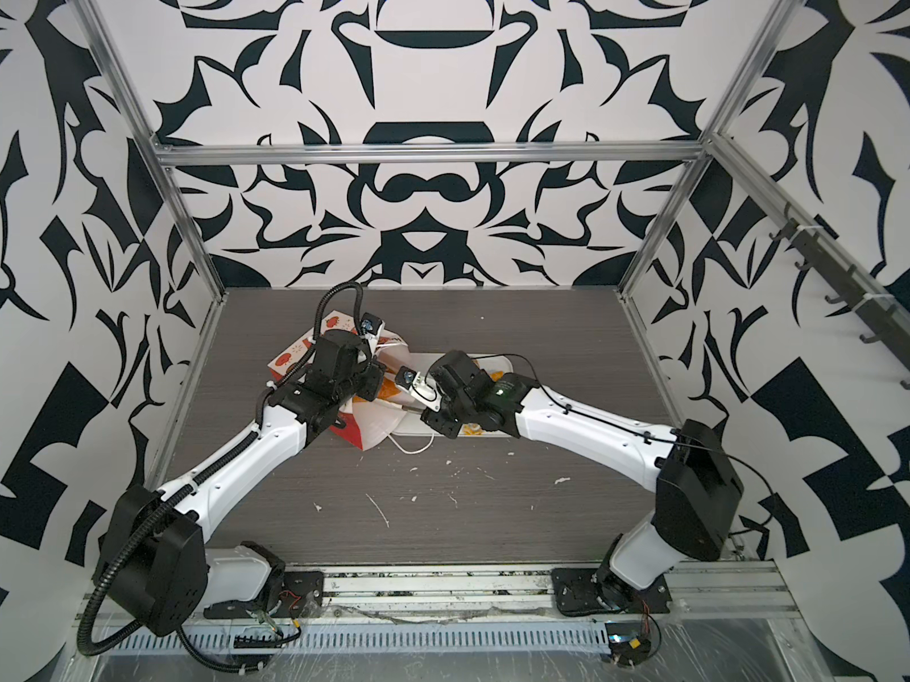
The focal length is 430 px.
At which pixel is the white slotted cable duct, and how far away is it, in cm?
(413, 636), 71.5 cm
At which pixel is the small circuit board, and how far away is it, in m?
(629, 644), 0.711 m
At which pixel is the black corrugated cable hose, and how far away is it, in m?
(84, 625), 0.354 m
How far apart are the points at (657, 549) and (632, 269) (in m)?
0.859
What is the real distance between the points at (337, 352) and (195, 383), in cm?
62.8
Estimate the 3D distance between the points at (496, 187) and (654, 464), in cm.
76.9
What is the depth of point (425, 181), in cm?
103.1
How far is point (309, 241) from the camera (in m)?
1.152
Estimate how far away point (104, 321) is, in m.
0.817
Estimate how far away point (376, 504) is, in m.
0.855
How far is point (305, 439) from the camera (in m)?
0.586
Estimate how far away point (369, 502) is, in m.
0.858
